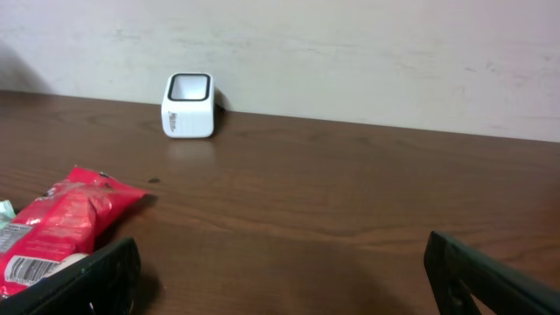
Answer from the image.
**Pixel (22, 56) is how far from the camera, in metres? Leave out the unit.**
0.612

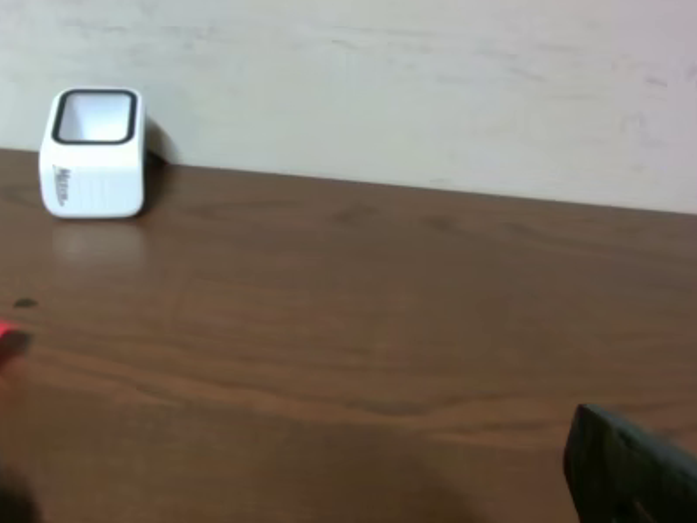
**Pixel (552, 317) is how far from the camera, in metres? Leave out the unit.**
0.434

